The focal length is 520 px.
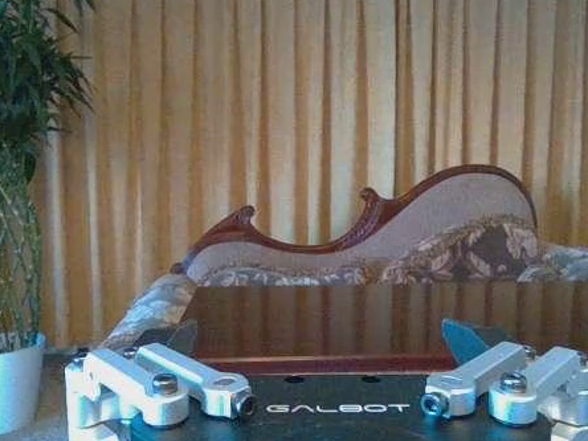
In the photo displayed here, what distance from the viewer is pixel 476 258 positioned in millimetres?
2162

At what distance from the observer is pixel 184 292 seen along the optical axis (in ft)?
6.669

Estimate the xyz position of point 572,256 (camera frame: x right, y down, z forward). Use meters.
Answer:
(1.120, 0.144, 2.084)

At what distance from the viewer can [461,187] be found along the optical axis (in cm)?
240.7

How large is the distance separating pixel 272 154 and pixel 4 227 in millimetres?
1358

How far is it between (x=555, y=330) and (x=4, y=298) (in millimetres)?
2192

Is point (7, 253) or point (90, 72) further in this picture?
point (90, 72)

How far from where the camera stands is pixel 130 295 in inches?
113.97

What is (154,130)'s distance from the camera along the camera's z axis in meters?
2.814

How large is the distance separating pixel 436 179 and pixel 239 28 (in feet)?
4.382

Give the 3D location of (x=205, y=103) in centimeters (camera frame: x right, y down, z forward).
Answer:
(-47.8, -63.3, 281.8)

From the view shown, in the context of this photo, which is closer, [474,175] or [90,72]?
[474,175]

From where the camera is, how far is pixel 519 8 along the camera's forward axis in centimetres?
292.5

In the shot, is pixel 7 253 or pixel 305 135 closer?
pixel 7 253

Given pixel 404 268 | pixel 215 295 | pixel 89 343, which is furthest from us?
pixel 89 343

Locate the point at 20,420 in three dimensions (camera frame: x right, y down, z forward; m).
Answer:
(-1.136, 0.831, 2.169)

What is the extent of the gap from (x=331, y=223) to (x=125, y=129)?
1242mm

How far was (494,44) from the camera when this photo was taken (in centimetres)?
294.0

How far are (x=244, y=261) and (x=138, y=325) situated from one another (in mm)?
732

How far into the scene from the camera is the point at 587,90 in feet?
9.881

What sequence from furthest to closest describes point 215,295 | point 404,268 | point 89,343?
point 89,343 → point 404,268 → point 215,295

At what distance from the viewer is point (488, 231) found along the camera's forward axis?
7.145 ft

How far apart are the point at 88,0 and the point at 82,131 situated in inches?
29.10
